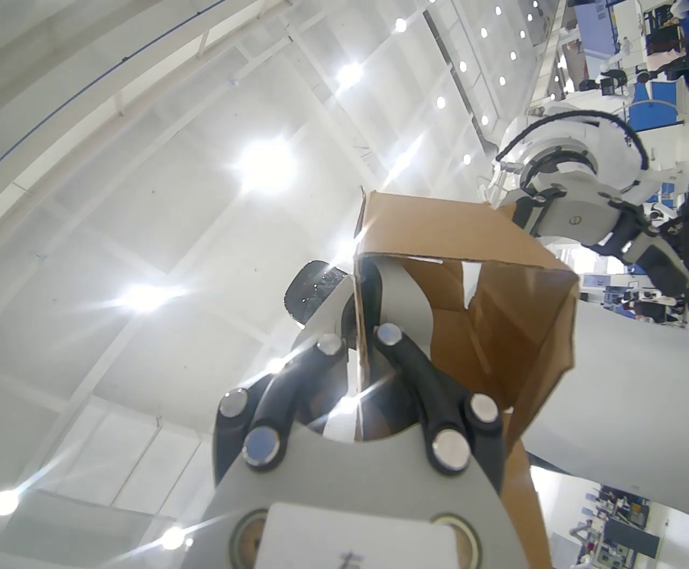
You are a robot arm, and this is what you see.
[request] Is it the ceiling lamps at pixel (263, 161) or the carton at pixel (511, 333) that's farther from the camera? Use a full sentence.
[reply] Between the ceiling lamps at pixel (263, 161) and the carton at pixel (511, 333), the more distant from the lens is the ceiling lamps.
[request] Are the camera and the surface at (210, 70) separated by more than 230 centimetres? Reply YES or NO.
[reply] YES
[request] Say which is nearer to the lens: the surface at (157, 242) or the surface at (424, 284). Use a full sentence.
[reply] Of the two, the surface at (157, 242) and the surface at (424, 284), the one nearest the camera is the surface at (424, 284).
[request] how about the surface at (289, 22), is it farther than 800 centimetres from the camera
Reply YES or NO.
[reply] NO
